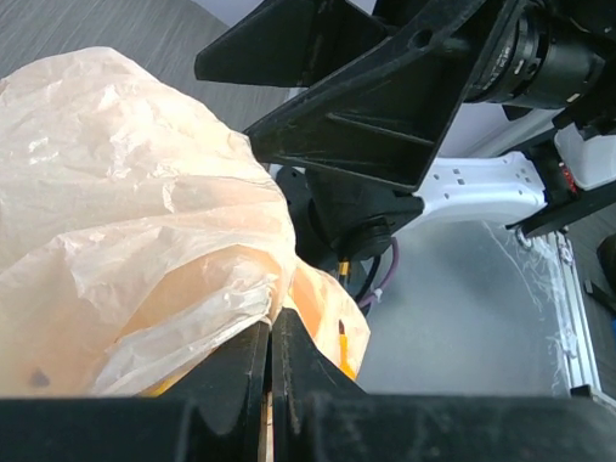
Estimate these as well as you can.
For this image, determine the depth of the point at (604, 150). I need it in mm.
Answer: 450 millimeters
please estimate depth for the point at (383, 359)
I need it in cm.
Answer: 52.9 centimeters
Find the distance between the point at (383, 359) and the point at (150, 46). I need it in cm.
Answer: 39.6 centimeters
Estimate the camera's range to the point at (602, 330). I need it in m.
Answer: 2.904 meters
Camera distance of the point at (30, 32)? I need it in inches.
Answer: 17.7 inches
